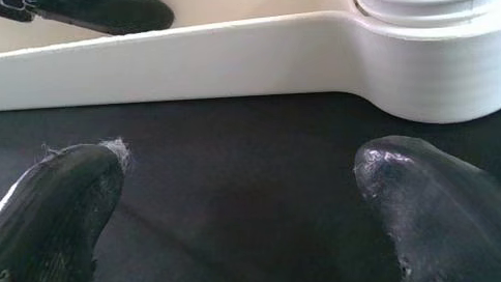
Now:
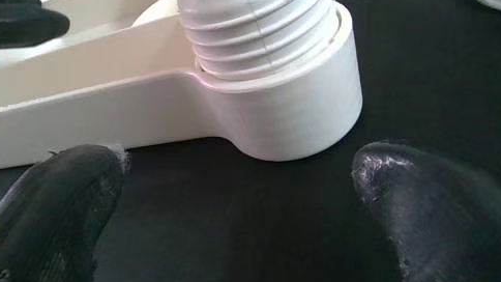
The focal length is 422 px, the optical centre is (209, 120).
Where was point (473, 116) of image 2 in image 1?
out of view
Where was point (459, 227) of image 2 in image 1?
on the gripper
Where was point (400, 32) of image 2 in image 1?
hidden
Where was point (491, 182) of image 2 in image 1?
on the gripper
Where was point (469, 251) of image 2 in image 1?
on the gripper
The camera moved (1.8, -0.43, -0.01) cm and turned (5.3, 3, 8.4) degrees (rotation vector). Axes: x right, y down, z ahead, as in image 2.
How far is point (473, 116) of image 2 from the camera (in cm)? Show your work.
Same point in image 1: out of view, so can't triangulate
Depth ≈ 13.7 cm
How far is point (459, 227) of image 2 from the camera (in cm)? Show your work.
Same point in image 1: it moves with the camera, so can't triangulate
Depth ≈ 6.7 cm
